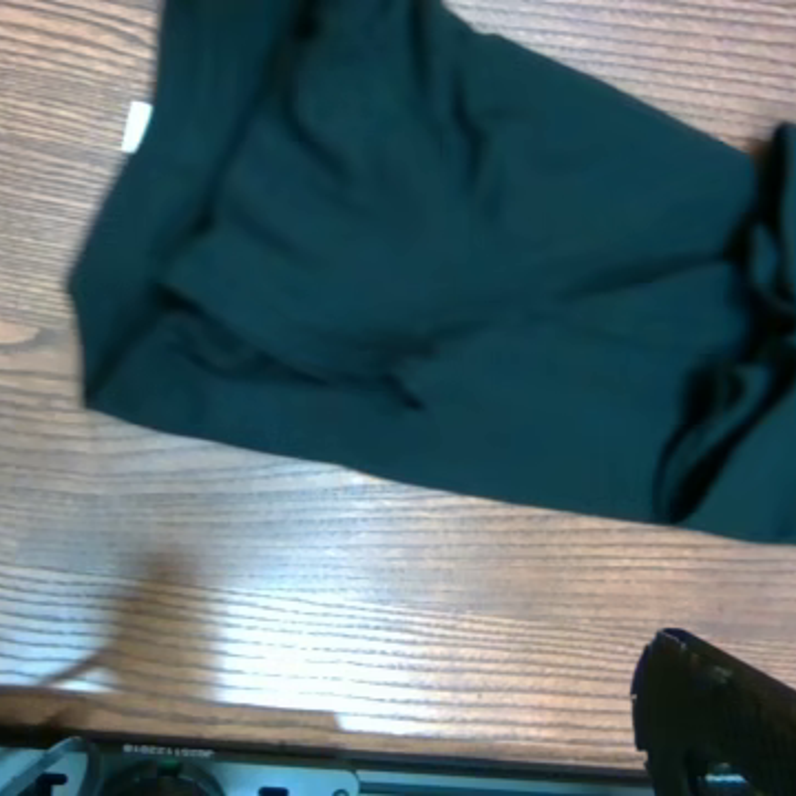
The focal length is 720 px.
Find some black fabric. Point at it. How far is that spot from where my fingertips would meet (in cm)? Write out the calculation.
Where the fingertips would meet: pixel (293, 653), depth ≈ 9.5 cm
Black fabric: pixel (443, 277), depth ≈ 37.0 cm
Forward = object depth − fingertip depth = 37.0 − 9.5 = 27.5 cm
Right of the fingertips ≈ 7.4 cm
Down from the fingertips ≈ -9.6 cm
Straight-line distance = √(forward² + right² + down²) = √(27.5² + 7.4² + (-9.6)²) = 30.1 cm
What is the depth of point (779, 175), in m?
0.397
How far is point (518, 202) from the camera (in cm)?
36.9
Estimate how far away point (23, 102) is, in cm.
34.6
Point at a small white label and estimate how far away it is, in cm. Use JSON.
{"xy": [138, 118], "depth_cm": 35.4}
